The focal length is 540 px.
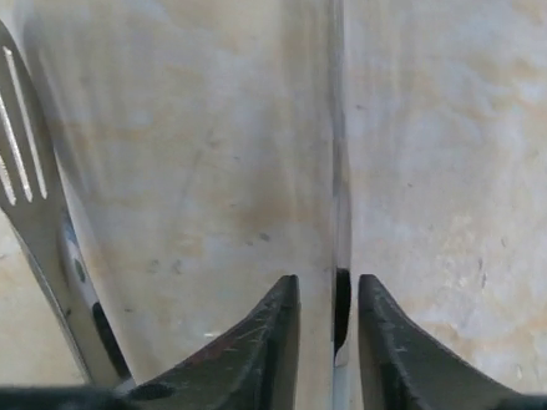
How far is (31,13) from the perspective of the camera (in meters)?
0.167

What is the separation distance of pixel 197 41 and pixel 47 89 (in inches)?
1.81

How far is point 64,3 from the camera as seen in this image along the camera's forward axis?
0.167m

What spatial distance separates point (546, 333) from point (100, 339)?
0.138 metres

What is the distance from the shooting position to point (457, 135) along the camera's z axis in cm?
16.3

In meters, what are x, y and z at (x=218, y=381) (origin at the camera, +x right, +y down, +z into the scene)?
(-0.008, 0.026, 0.081)

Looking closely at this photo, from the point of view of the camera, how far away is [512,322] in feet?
0.541

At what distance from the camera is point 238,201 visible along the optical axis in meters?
0.167

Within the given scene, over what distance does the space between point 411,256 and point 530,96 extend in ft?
0.206

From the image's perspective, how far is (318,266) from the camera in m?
0.167

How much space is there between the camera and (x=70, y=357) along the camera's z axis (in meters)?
0.171

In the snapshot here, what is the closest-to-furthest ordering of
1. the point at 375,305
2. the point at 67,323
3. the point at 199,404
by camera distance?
the point at 199,404, the point at 375,305, the point at 67,323

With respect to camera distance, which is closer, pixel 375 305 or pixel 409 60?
pixel 375 305

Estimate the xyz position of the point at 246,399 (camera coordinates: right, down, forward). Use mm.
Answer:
(-4, 27, 76)

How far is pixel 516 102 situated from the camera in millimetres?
161

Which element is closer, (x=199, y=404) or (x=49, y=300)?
(x=199, y=404)

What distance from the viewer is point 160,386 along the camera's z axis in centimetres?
7.9

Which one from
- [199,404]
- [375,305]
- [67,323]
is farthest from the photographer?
[67,323]

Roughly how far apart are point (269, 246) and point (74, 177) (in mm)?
62

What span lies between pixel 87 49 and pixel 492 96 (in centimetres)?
12.3

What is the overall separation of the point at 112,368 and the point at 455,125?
12.6 centimetres

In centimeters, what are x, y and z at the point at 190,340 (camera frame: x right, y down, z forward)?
(-2.5, 4.2, 17.0)

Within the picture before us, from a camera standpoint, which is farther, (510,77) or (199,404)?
(510,77)
